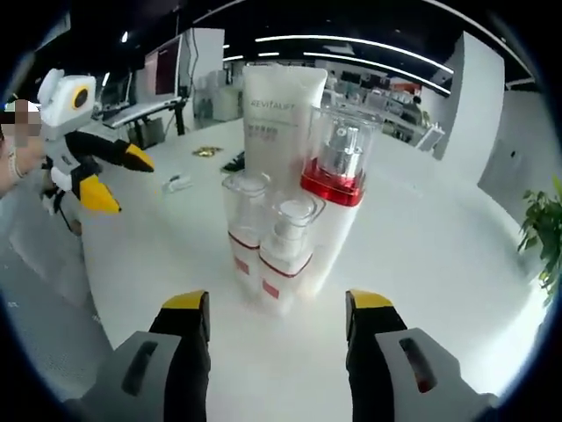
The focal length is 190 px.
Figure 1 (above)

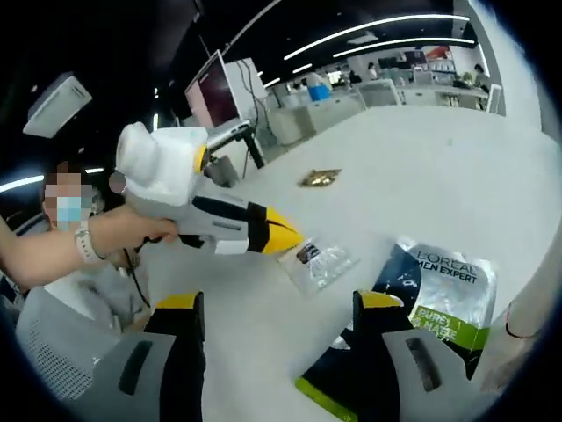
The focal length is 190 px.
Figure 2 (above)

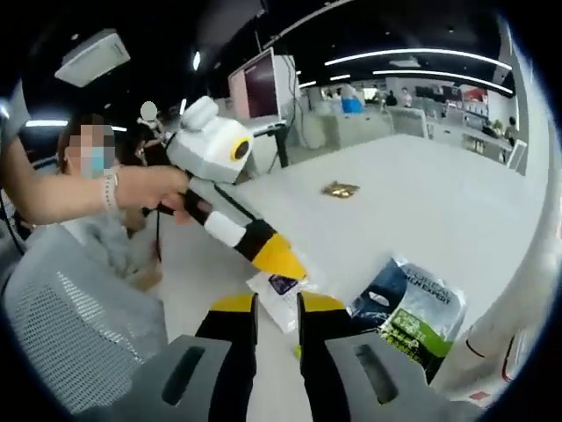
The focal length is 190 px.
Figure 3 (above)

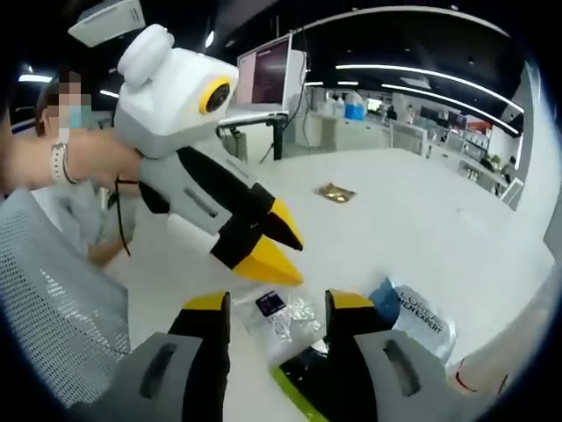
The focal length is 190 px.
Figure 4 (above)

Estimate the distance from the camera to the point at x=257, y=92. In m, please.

around 0.53m

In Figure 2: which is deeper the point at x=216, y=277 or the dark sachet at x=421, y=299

the point at x=216, y=277

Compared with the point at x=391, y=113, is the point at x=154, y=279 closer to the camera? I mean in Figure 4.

yes

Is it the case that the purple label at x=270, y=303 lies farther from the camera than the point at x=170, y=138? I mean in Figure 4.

yes

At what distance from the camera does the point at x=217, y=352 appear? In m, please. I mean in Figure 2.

around 0.13m

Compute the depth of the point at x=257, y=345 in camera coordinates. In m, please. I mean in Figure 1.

around 0.13m

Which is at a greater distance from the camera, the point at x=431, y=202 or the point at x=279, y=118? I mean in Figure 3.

the point at x=279, y=118

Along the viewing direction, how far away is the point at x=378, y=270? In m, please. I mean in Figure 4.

around 0.18m

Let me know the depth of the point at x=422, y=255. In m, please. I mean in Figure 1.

around 0.22m

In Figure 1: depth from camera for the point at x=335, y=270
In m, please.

around 0.20m

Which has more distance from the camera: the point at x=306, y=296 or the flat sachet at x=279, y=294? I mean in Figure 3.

the flat sachet at x=279, y=294

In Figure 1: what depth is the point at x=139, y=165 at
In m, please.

around 0.16m

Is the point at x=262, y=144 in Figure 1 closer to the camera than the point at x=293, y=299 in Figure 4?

yes

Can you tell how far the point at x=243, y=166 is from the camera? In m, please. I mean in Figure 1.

around 0.38m

